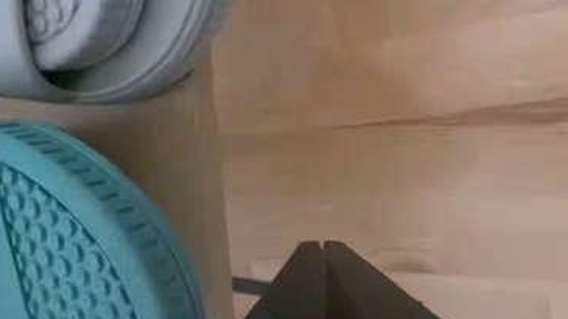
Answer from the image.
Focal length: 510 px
**250mm: is the surface at (106,260) farther than that from the camera? Reply YES or NO.**
NO.

**Compare the depth of the surface at (274,66) and the surface at (504,304); which is closer to the camera?**
The surface at (504,304).

**how far away is the surface at (371,98) from the camera in this shot
I need it in millimetres.**
308mm.

**What distance is there between the surface at (212,103) and the surface at (151,35) (millimetres)?**
35mm.

**Are the camera and the surface at (540,156) separated by more than 500mm? Reply YES or NO.**
NO.

**Give the 3D distance separating the surface at (274,66) and the surface at (540,156). I need it in millimetres.**
170mm.

